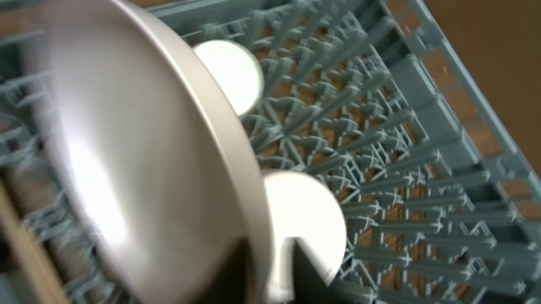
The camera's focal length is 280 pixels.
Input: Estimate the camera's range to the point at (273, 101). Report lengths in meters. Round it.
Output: 0.33
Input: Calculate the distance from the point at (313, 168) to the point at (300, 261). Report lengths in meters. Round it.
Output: 0.25
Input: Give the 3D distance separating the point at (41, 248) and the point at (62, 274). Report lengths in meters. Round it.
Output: 0.03
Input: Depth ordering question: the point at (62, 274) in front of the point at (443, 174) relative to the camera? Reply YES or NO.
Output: YES
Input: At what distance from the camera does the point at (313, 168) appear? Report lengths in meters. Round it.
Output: 0.32
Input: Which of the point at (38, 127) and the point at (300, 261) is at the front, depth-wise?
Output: point at (300, 261)
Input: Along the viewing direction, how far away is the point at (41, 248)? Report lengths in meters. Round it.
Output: 0.22
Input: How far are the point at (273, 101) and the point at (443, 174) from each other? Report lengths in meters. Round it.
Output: 0.27
